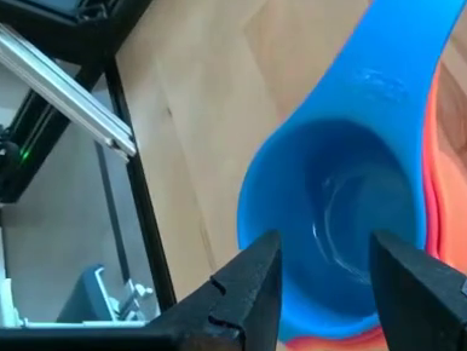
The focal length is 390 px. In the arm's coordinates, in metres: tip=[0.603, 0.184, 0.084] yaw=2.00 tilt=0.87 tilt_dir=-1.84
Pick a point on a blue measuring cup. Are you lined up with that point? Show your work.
Blue measuring cup: at (340, 218)
Going straight down, the gripper lands at: (440, 242)
Error right in the image ≈ -0.023 m
Error up in the image ≈ 0.009 m
Image right, in the arm's axes = (cos(yaw), sin(yaw)) = (cos(2.00), sin(2.00)) = (-0.416, 0.909)
Image up, in the arm's axes = (-sin(yaw), cos(yaw)) = (-0.909, -0.416)
Move = error right × image right + error up × image up = -0.023 × (-0.416, 0.909) + 0.009 × (-0.909, -0.416) = (0.001, -0.025) m
Target = tip + move = (0.603, 0.184) + (0.001, -0.025) = (0.604, 0.159) m
Length of the move = √(0.001² + (-0.025)²) = 0.025 m
Lined up (within 0.02 m)? 0.025 ≥ 0.02, so no
